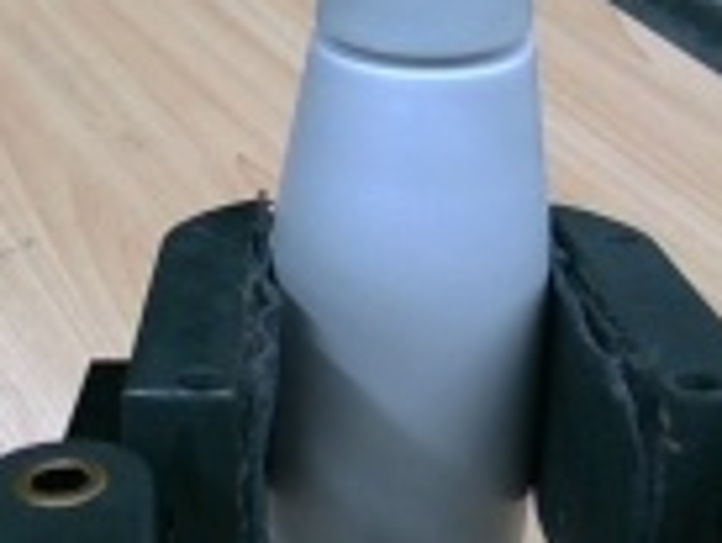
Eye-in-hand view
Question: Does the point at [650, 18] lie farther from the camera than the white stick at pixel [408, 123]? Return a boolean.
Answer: true

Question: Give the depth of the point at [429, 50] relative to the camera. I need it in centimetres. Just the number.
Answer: 8.4

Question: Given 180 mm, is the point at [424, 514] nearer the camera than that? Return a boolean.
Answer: true

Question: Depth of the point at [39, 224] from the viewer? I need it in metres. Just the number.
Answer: 0.379

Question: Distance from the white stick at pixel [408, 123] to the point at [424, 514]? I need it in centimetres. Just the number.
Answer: 3.3

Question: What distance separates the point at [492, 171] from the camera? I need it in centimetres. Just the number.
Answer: 8.8

